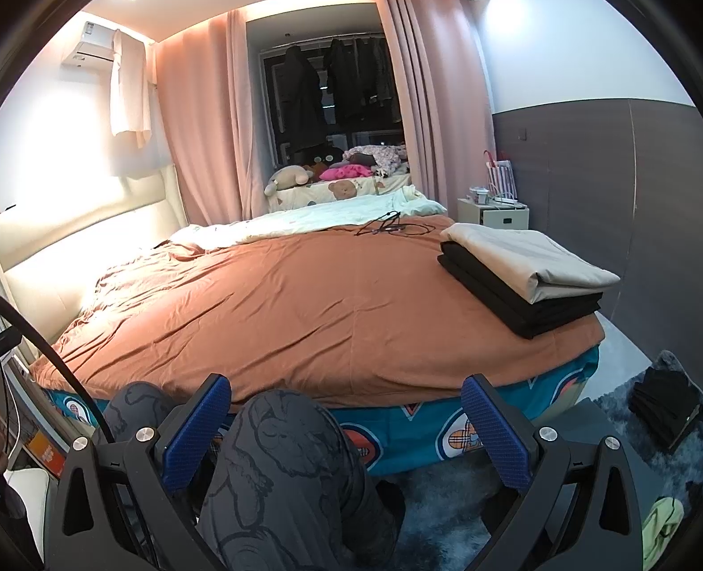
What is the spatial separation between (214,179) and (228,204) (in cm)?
22.2

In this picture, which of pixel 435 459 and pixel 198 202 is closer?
pixel 435 459

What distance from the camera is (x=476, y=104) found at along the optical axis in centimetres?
163.3

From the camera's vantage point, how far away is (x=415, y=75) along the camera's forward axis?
58.90 inches

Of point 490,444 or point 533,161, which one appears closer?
point 490,444

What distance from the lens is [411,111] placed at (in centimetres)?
160.6

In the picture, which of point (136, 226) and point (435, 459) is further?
point (136, 226)

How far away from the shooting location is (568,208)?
48.53 inches

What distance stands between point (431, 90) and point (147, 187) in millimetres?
2020

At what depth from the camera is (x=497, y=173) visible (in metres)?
1.710

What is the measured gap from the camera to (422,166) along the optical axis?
1778 millimetres

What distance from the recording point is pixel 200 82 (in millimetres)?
1346

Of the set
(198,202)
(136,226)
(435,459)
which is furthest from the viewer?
(198,202)

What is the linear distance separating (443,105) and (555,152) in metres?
0.846

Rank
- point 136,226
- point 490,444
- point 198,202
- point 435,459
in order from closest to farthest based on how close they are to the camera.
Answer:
1. point 490,444
2. point 435,459
3. point 136,226
4. point 198,202

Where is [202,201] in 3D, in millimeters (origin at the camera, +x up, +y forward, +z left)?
(619, 1762, 1070)

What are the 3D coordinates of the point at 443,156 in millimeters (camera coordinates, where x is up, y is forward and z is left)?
(911, 1744, -647)

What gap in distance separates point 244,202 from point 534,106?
2109 mm

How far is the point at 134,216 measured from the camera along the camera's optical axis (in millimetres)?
1254

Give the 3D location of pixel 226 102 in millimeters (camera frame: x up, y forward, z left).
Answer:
(1272, 1479, 847)

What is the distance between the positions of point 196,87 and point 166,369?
1952 millimetres

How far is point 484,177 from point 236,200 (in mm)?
1826

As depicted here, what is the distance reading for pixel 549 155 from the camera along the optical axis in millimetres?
1270
